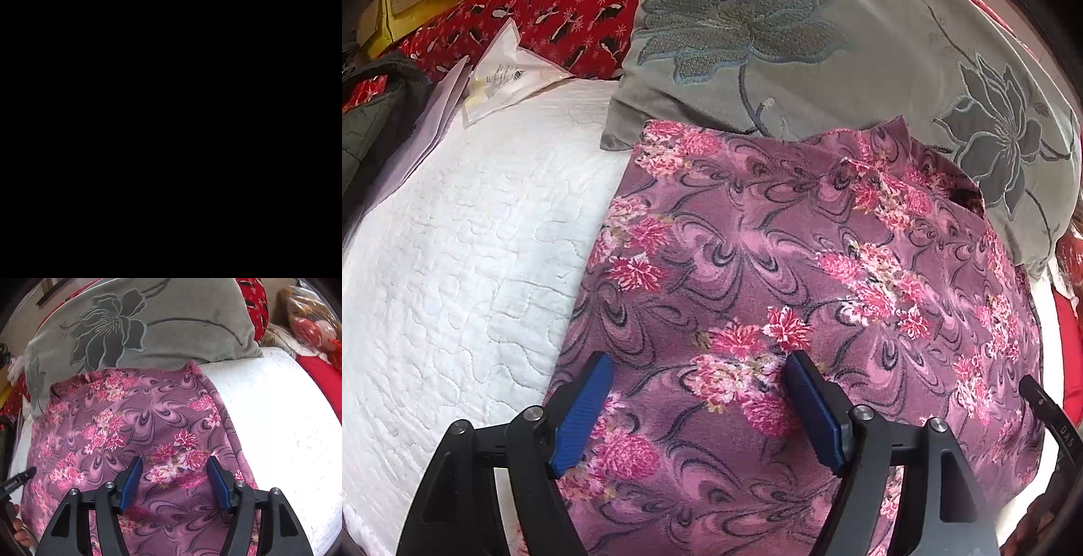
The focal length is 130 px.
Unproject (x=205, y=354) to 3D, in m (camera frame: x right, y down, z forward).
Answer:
(0.064, -0.130, 0.221)

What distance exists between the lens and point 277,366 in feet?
0.743

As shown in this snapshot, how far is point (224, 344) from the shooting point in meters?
0.213

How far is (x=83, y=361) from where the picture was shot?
0.649 ft

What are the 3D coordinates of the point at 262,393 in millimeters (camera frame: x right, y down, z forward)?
(158, -51, 189)

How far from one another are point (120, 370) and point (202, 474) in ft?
0.672

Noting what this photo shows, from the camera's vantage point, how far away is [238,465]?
111 mm

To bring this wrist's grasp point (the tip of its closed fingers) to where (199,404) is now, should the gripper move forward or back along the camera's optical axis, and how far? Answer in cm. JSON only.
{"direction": "forward", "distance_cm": 2.9}

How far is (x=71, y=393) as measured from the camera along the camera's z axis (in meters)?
0.206

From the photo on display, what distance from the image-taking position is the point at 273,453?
0.439ft

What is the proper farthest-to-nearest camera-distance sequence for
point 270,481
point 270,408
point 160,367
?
point 160,367 > point 270,408 > point 270,481

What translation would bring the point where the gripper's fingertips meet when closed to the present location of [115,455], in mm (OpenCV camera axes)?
(-64, 1, 7)

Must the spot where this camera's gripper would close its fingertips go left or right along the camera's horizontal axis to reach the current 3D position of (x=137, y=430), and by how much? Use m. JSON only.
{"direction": "left", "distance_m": 0.040}

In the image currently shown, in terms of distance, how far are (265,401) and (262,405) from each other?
0.014 meters

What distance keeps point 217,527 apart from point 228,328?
303 mm

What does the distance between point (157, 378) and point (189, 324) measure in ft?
0.384

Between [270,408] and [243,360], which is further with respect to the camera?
[243,360]

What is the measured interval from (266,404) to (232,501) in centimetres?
18.2

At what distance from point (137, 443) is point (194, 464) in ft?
0.210

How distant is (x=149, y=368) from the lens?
22.3cm

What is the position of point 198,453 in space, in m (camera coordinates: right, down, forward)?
(0.026, 0.030, 0.125)

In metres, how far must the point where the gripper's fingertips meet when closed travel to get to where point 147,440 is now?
0.034

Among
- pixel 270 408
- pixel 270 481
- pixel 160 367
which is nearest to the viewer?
pixel 270 481

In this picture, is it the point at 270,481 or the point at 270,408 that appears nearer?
the point at 270,481

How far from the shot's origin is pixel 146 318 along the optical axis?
0.560 ft

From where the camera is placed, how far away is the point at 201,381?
18.3 cm
